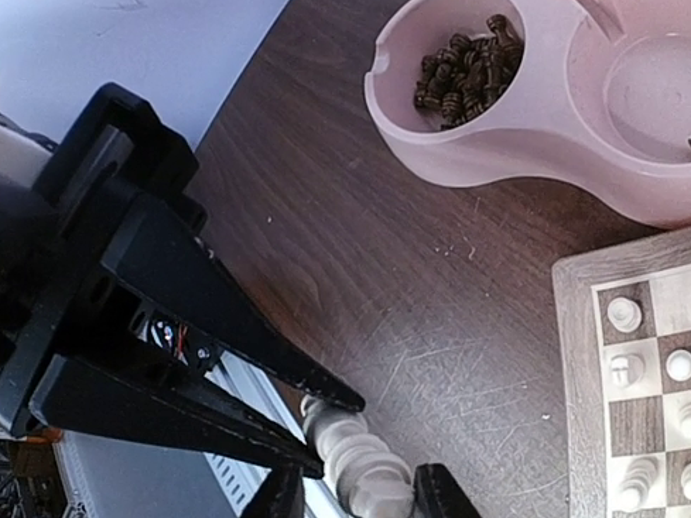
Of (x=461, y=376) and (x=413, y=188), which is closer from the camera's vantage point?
(x=461, y=376)

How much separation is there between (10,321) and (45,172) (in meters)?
0.037

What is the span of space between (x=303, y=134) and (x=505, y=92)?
222 millimetres

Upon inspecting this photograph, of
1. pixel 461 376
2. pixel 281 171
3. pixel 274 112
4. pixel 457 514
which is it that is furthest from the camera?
pixel 274 112

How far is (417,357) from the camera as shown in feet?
1.088

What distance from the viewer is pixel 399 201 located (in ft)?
1.208

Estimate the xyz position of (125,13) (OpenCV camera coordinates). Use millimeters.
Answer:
(-269, -293, 485)

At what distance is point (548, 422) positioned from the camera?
262 millimetres

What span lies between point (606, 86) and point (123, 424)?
1.022 feet

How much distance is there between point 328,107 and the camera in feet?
1.448

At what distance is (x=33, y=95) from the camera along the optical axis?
48.5cm

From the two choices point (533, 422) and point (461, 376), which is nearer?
point (533, 422)

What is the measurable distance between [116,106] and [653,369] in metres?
0.258

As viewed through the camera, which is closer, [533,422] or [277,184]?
[533,422]

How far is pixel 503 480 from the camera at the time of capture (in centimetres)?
27.2

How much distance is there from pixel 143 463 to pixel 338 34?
1.838 feet

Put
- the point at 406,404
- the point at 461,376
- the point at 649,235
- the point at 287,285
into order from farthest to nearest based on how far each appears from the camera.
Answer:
the point at 287,285
the point at 406,404
the point at 461,376
the point at 649,235

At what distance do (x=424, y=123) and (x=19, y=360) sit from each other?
12.64 inches

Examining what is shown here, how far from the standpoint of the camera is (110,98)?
0.107 meters

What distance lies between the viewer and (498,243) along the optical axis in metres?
0.308

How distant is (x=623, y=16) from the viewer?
23.9cm

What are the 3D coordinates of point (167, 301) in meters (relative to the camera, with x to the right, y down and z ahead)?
(-0.041, 0.010, 0.106)

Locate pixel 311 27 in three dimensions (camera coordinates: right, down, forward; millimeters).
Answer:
(-38, -257, 490)
